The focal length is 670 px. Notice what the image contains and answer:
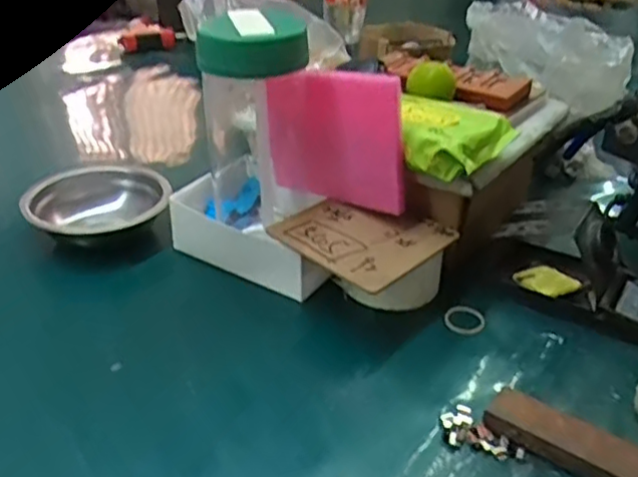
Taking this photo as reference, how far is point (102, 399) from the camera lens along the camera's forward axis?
0.440 metres

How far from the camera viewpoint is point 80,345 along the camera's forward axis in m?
0.490

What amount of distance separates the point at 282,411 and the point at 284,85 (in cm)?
26.1

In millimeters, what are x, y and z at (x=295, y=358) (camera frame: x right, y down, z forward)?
(-17, 87, 484)

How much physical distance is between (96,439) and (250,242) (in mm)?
201

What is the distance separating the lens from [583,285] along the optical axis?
53.5 cm

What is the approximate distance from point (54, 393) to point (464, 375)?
0.926ft

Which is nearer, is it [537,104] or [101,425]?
[101,425]

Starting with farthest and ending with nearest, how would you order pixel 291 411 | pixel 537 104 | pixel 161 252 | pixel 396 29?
pixel 396 29 > pixel 537 104 > pixel 161 252 > pixel 291 411

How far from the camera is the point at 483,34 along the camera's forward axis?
0.783m

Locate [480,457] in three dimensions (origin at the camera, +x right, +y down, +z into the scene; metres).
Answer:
(0.097, 0.133, 0.403)

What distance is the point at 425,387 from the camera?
0.466m

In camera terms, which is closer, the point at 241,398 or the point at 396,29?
the point at 241,398

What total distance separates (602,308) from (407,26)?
2.973 ft

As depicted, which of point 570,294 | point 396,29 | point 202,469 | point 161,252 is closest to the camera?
point 202,469

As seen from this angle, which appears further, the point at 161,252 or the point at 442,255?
the point at 161,252

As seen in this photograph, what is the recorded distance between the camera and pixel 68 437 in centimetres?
40.8

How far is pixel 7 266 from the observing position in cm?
57.6

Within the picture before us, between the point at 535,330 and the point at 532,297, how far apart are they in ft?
0.101

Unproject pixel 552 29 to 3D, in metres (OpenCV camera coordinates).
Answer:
(0.247, -0.221, 0.705)

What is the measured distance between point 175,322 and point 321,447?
16.9 cm

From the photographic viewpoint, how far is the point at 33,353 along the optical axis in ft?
1.574

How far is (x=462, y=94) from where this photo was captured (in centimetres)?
64.8
